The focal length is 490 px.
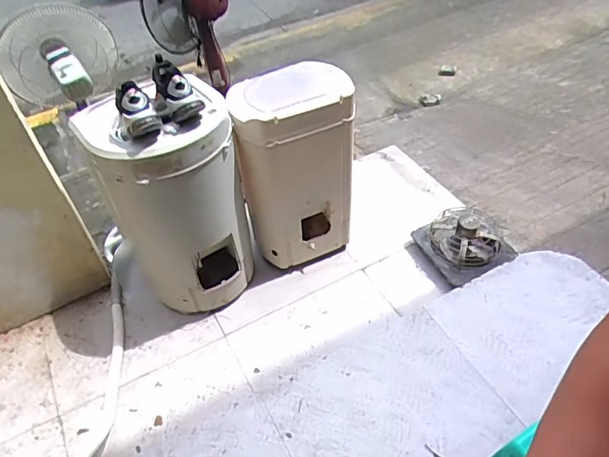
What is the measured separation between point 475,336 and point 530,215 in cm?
105.0

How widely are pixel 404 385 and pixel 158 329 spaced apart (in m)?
0.963

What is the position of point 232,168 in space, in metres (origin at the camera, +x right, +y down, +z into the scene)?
(-0.241, -0.201, 1.640)

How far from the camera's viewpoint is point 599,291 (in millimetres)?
1717

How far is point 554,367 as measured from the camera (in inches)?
57.94

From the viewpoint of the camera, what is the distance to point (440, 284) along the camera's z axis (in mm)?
2012

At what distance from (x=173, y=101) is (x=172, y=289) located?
729 millimetres

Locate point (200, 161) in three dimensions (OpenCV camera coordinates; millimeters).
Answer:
(-307, -198, 1449)

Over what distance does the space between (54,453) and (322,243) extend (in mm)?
1201

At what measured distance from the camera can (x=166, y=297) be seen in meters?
1.860

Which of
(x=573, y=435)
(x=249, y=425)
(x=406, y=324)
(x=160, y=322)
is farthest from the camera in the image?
(x=160, y=322)

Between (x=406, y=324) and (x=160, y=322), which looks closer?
(x=406, y=324)

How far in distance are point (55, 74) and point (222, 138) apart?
84.4 centimetres

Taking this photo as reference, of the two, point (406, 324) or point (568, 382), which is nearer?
point (568, 382)

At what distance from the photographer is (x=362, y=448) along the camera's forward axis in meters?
1.370

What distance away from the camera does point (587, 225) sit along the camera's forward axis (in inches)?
86.86

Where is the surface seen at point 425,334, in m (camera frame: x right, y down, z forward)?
(0.394, 0.345, 1.602)

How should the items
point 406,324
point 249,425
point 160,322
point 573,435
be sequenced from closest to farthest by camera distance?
point 573,435 < point 249,425 < point 406,324 < point 160,322

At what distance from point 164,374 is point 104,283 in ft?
1.663

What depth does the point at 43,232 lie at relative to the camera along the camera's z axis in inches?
68.41

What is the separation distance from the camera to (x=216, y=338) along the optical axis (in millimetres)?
1900

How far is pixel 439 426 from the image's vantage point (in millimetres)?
1404

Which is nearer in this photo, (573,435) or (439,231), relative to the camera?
(573,435)
